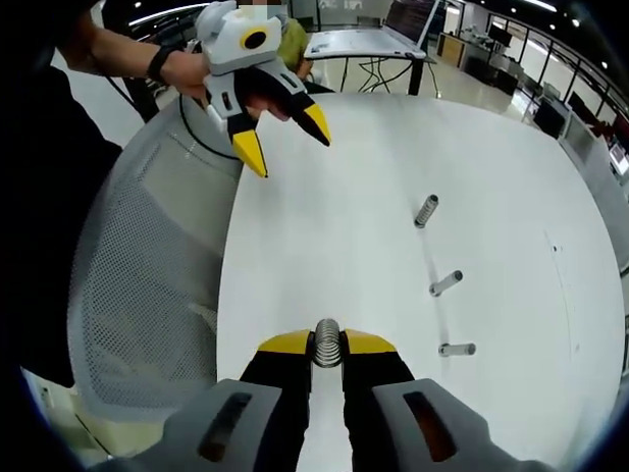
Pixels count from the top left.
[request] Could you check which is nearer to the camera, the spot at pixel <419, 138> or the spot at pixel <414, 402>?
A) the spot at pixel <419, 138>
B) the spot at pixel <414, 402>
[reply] B)
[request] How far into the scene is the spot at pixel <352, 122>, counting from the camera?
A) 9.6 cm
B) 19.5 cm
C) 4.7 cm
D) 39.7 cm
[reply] D)
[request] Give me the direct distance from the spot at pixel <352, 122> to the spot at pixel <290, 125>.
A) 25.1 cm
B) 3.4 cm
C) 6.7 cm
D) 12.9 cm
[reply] D)
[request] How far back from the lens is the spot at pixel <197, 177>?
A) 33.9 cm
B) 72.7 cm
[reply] A)
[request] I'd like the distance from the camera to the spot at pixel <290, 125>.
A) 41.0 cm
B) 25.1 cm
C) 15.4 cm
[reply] A)
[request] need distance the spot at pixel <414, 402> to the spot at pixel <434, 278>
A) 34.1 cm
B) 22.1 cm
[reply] B)
